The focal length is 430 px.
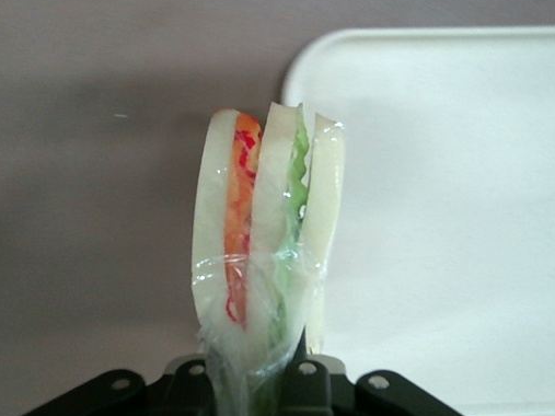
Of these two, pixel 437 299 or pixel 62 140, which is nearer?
pixel 62 140

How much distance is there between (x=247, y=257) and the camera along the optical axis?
0.130 meters

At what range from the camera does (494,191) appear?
24.0 cm

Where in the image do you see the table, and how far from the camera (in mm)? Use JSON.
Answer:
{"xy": [76, 95], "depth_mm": 221}

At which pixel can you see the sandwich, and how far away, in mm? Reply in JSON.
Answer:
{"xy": [266, 228], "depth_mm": 134}

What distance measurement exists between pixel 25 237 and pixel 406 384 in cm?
23.0

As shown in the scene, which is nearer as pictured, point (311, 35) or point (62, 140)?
point (311, 35)

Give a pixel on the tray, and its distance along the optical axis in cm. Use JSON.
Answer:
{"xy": [469, 216], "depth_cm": 24.6}

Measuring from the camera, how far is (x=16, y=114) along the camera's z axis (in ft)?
0.736

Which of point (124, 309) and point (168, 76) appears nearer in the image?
point (168, 76)

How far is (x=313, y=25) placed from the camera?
20.7 centimetres

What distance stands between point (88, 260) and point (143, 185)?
0.197 feet

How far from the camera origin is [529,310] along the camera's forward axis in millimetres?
271

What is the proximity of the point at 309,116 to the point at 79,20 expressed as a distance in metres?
0.122

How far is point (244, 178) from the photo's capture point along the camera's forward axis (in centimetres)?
14.2

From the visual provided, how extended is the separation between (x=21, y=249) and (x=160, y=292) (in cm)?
8.3

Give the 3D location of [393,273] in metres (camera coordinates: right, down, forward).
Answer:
(0.071, 0.040, 0.258)

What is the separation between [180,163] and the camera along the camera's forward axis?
234 mm

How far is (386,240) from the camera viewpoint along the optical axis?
0.249 m

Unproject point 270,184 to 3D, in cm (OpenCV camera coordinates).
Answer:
(-0.2, -0.8, 14.0)
